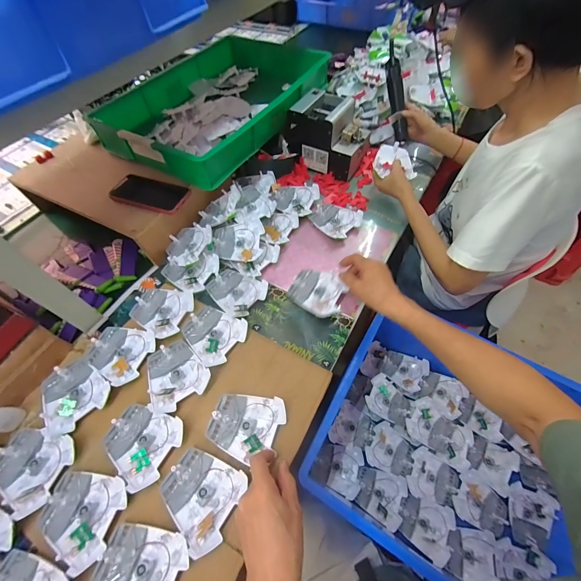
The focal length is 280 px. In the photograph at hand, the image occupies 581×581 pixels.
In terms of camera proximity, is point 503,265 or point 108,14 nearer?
point 108,14

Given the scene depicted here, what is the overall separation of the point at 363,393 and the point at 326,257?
0.361 meters

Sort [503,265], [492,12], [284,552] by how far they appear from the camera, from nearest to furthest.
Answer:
[284,552] < [492,12] < [503,265]

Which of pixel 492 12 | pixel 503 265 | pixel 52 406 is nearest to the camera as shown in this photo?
pixel 492 12

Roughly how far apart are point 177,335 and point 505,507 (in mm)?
771

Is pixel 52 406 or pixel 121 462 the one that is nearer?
pixel 121 462

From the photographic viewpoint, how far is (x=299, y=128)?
0.694m

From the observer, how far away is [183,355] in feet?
1.648

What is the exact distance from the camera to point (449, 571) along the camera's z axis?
0.552m

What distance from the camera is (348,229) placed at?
648mm

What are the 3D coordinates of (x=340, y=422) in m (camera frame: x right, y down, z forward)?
(0.123, 0.323, 0.693)

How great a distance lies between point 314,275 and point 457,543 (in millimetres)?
618

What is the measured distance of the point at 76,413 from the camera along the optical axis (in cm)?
44.5

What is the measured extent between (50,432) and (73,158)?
24.09 inches

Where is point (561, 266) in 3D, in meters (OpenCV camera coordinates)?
(1.268, -0.112, 1.325)

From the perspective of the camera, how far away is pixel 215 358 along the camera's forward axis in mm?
492

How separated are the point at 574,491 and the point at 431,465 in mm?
448

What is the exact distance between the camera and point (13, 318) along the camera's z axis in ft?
1.506

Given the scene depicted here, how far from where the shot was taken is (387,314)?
45.6cm

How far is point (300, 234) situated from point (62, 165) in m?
0.582

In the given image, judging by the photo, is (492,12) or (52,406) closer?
(492,12)

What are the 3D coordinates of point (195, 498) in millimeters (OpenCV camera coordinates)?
(-132, 290, 394)

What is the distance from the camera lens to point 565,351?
4.014 ft
